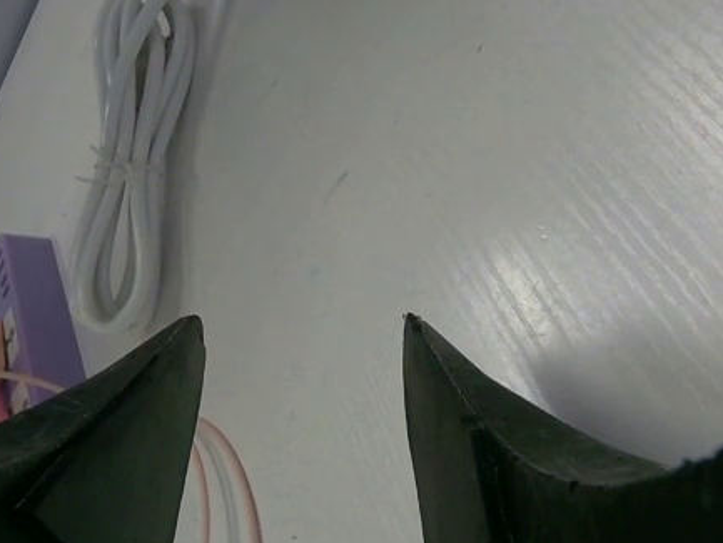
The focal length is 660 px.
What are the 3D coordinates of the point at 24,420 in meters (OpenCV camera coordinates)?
(-0.046, 0.020, 0.087)

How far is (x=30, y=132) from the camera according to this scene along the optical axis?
0.48 metres

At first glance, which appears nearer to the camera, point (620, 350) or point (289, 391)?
point (620, 350)

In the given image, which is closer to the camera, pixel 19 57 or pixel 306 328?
pixel 306 328

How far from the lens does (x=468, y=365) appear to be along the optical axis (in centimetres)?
11.3

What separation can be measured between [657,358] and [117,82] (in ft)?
0.84

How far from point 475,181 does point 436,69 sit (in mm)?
43

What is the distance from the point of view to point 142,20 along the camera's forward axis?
295 mm

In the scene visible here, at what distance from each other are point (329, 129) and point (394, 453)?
11.9 cm

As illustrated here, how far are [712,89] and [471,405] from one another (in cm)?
10.9

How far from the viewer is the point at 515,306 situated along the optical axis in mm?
185

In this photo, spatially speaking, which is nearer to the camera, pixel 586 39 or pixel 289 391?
pixel 586 39

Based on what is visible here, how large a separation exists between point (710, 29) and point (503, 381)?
102mm

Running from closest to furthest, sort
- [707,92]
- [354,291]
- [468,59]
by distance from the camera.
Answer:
[707,92] → [468,59] → [354,291]

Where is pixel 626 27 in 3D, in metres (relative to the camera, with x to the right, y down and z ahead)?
(0.068, -0.063, 0.171)

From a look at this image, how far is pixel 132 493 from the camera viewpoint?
9.5 cm

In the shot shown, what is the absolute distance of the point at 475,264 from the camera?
0.641ft

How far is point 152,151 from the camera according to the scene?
1.016 ft

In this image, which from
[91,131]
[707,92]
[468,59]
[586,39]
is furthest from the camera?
[91,131]

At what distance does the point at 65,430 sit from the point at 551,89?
0.503 ft

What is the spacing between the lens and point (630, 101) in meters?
0.17

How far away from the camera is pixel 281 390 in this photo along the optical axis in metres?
0.25

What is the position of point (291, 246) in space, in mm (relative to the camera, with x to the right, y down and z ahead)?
(-27, -10, 255)
